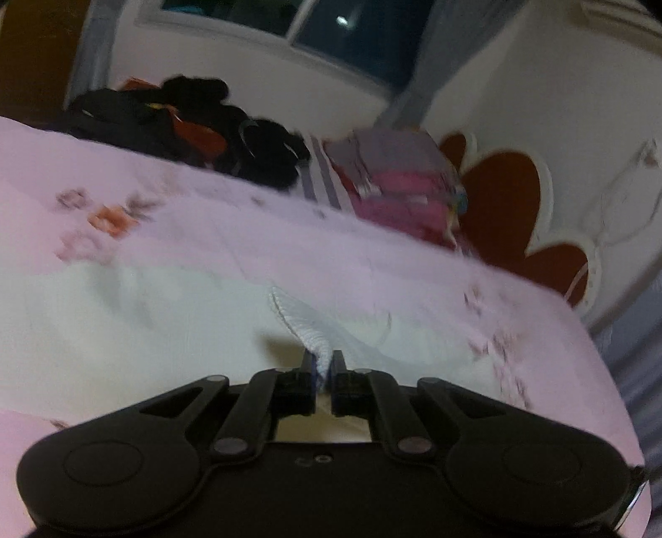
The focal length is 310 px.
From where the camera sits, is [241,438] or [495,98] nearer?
[241,438]

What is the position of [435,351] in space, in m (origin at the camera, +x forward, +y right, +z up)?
(0.374, 0.134, -0.104)

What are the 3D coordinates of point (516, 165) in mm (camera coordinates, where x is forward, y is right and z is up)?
(1315, 937, 535)

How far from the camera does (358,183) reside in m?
1.417

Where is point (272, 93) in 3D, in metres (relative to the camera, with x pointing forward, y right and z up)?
(1.591, -0.333, 1.028)

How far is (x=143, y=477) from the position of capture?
0.136 ft

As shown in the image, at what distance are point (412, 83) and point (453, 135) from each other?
17.06 inches

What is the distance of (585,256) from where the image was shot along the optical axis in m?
0.925

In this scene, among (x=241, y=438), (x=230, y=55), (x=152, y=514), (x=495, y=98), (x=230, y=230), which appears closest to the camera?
(x=152, y=514)

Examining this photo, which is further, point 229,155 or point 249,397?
point 229,155

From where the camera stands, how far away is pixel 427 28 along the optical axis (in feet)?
4.537

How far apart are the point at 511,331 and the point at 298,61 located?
1725 mm

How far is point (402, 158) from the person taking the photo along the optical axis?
1.455 metres

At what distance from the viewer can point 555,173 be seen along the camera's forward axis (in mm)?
1168

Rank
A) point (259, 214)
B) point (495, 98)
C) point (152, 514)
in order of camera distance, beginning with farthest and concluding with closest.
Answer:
point (495, 98) → point (259, 214) → point (152, 514)

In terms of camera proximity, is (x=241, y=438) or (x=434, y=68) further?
(x=434, y=68)

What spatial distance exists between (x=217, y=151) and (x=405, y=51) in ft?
4.644

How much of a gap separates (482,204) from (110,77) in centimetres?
223.0

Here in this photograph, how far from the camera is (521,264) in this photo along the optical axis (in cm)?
122.1

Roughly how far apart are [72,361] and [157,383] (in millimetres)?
73

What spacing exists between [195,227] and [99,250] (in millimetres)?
117

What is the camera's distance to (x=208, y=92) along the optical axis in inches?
44.31

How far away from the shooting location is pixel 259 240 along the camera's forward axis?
368 millimetres
